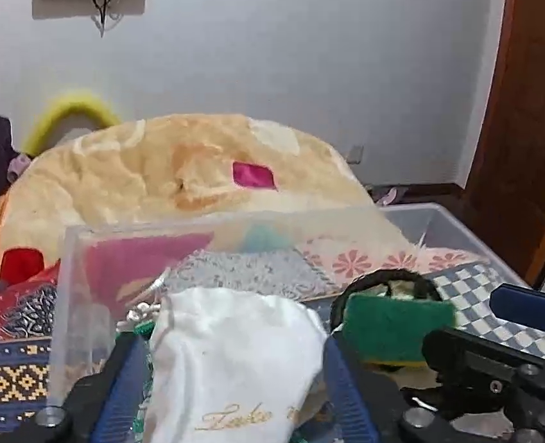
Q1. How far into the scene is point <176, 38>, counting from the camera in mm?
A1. 1363 mm

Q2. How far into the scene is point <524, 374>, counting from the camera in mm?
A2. 105 mm

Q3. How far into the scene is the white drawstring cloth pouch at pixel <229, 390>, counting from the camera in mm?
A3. 148 mm

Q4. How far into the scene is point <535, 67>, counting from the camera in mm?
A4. 1678 mm

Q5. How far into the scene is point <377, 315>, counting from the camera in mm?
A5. 208 mm

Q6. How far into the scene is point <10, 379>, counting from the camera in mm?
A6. 188 mm

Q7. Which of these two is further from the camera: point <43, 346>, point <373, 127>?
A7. Point <373, 127>

